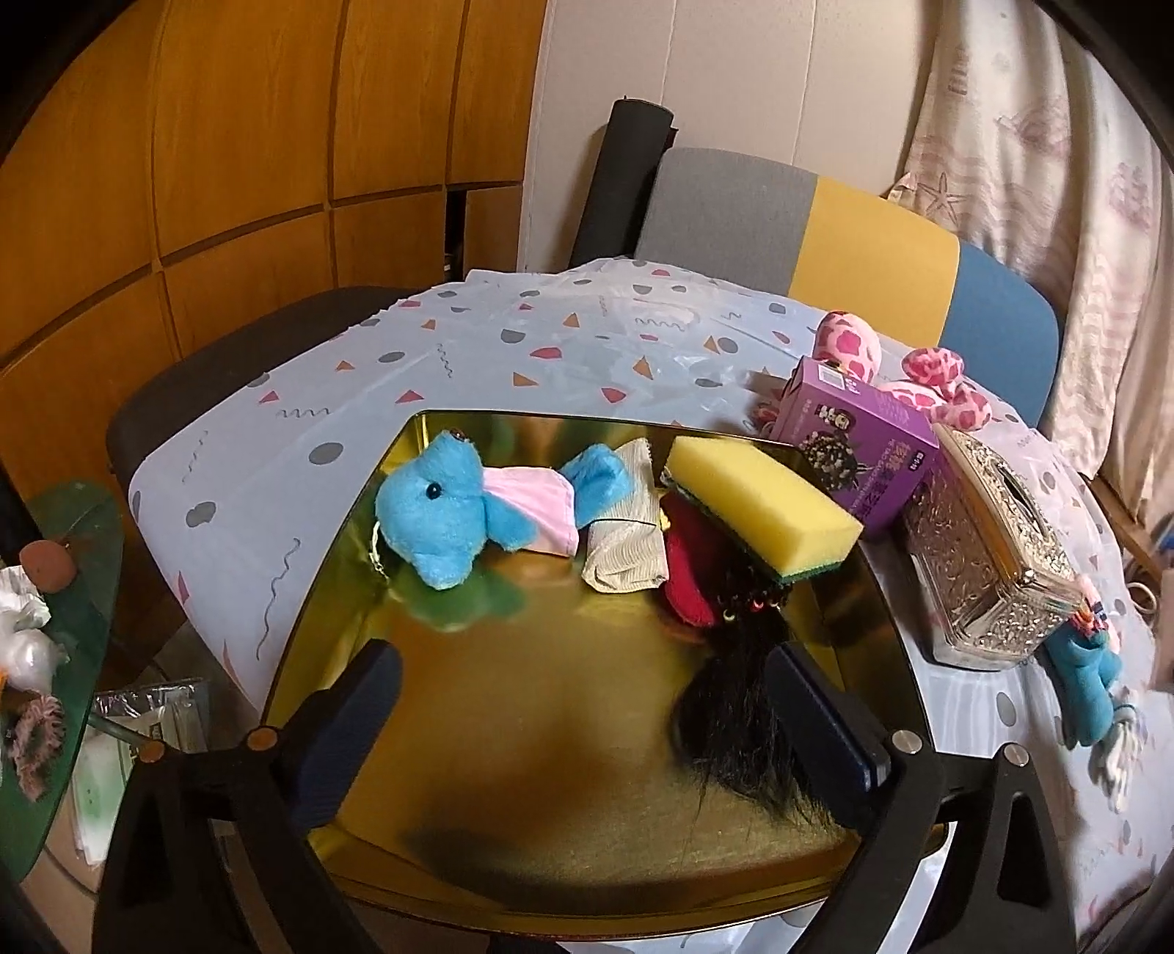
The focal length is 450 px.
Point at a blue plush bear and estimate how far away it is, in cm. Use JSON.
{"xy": [438, 514], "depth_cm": 21.8}
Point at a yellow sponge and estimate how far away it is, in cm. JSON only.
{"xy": [797, 528], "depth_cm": 18.9}
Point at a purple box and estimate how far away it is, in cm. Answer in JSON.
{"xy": [870, 448], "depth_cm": 26.9}
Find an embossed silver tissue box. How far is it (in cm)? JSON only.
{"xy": [960, 541], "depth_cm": 22.6}
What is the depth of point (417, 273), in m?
0.97
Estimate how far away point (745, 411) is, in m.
0.43
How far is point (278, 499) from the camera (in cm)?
28.0
